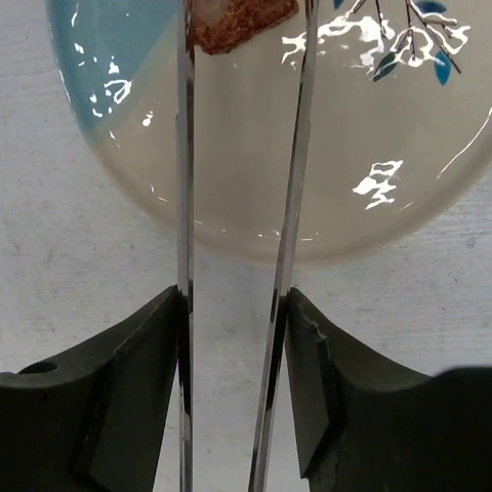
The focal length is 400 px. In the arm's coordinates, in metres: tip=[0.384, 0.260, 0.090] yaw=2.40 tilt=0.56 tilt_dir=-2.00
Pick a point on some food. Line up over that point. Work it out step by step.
Food: pixel (244, 19)
Spot straight below the gripper: (261, 241)
Gap right in the image ≈ -0.008 m
Gap up in the image ≈ 0.100 m
Image right, in the arm's axes = (cos(yaw), sin(yaw)) = (cos(2.40), sin(2.40)) = (-0.737, 0.675)
Image up, in the arm's axes = (-sin(yaw), cos(yaw)) = (-0.675, -0.737)
Move = gap right · image right + gap up · image up = -0.008 · (-0.737, 0.675) + 0.100 · (-0.675, -0.737) = (-0.062, -0.079) m
Target = tip + move = (0.384, 0.260) + (-0.062, -0.079) = (0.322, 0.181) m
Length of the move = √((-0.062)² + (-0.079)²) = 0.100 m
Lined up before the move (within 0.02 m)? 0.100 ≥ 0.02, so no
